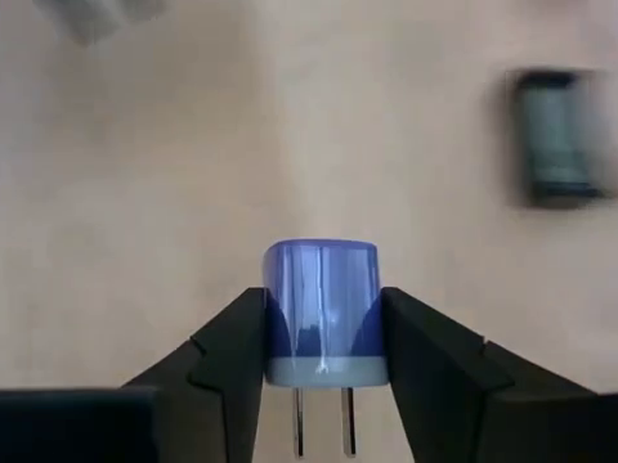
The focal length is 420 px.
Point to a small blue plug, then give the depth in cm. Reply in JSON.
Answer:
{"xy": [326, 309], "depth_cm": 9.9}

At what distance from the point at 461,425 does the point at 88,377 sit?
0.435ft

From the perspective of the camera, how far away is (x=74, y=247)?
0.16m

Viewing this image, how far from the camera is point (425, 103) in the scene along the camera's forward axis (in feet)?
0.66

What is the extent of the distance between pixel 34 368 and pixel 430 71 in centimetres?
21.3

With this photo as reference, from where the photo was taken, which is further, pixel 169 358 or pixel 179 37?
pixel 179 37

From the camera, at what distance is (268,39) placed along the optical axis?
0.649ft

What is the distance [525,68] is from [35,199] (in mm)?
236

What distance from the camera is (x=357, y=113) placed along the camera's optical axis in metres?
0.19

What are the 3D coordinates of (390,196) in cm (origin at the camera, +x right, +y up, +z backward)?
(3.5, 1.5, -18.4)

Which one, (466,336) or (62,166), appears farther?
(62,166)

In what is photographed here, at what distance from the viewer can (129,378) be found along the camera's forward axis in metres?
0.15

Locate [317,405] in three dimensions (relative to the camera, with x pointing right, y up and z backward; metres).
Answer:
(0.003, -0.065, -0.154)

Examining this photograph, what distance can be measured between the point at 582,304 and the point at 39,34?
268 mm

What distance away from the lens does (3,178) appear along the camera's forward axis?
161 millimetres

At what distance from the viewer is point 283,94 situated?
19.0 cm

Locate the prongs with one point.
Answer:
(349, 422)

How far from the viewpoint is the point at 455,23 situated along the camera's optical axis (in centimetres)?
21.6

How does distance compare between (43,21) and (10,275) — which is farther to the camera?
(43,21)
